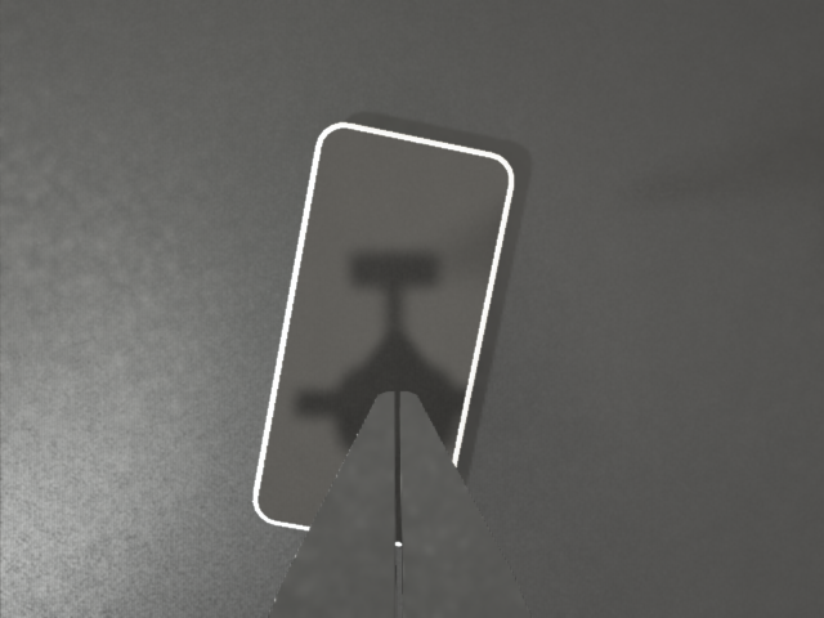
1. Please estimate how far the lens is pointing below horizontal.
86 deg
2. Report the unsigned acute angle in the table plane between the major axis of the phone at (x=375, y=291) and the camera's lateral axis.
79 deg
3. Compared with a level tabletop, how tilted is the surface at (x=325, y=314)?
0 deg
